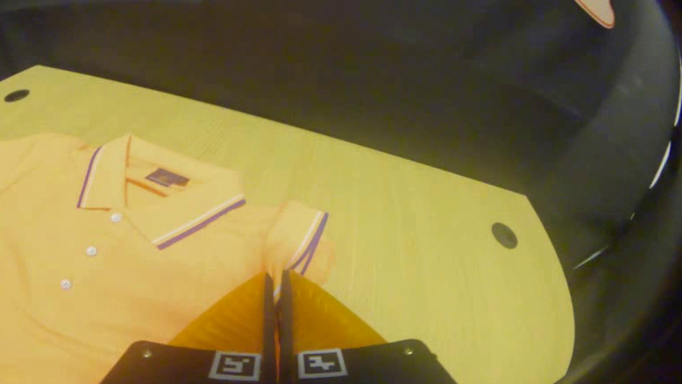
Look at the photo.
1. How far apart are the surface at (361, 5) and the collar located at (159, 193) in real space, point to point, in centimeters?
approx 33.1cm
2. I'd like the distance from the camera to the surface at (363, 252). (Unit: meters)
It's roughly 0.264m from the lens.
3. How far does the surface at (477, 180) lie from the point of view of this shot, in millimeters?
Its depth is about 470mm.
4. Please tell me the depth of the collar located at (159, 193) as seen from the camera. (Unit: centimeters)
About 22.8cm.
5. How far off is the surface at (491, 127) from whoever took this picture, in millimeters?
About 391mm.
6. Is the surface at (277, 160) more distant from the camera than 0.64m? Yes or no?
No.
